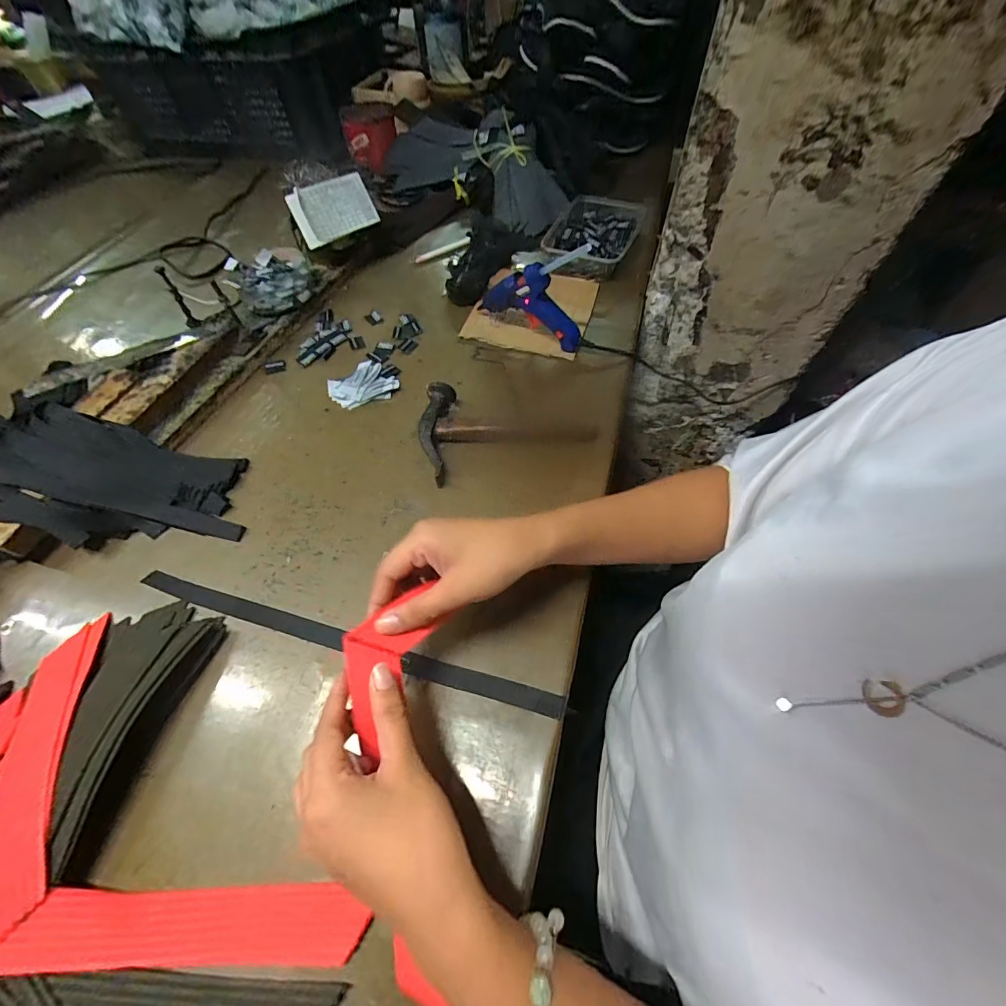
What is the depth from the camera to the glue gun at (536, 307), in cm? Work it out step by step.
Edges: (484, 293), (580, 342)
True span across the line of sight ≈ 13.0 cm
Span in the image = √((580 − 484)² + (342 − 293)²) = 108 px
Focal length ≈ 440 px
Depth = focal length × true span / span in the image = 440 × 13.0 / 108 = 53.0 cm
